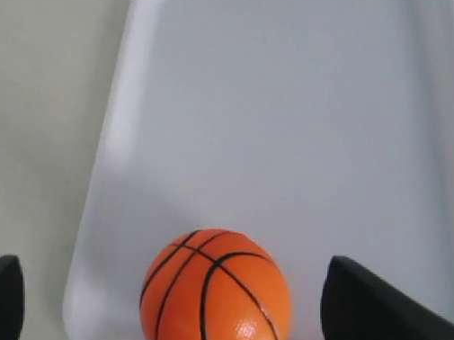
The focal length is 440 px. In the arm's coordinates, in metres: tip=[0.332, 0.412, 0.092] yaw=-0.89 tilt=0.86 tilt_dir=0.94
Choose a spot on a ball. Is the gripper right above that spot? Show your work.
Ball: at (215, 308)
Where the gripper would land: (199, 307)
Offset right in the picture ~ 0.005 m
Offset up in the picture ~ 0.000 m
Picture right, in the arm's axes = (cos(yaw), sin(yaw)) = (cos(-0.89), sin(-0.89)) = (0.629, -0.777)
Picture up, in the arm's axes = (-sin(yaw), cos(yaw)) = (0.777, 0.629)
Move = offset right * picture right + offset up * picture up = 0.005 * (0.629, -0.777) + 0.000 * (0.777, 0.629) = (0.003, -0.004) m
New position = tip + move = (0.332, 0.412) + (0.003, -0.004) = (0.335, 0.408) m
Length of the move = sqrt(0.003**2 + (-0.004)**2) = 0.005 m
Lined up (within 0.02 m)? 0.005 < 0.02, so yes
